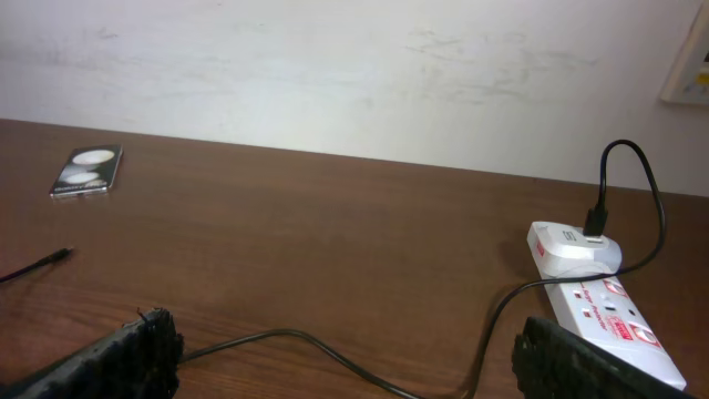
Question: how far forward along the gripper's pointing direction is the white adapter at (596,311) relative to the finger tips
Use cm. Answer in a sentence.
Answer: The approach depth from the fingertips to the white adapter at (596,311) is about 16.3 centimetres.

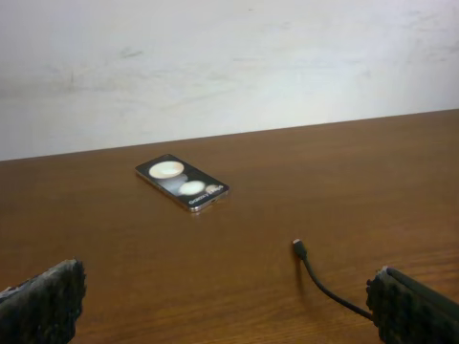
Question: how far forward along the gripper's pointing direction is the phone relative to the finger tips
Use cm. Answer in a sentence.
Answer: The approach depth from the fingertips to the phone is about 32.5 centimetres.

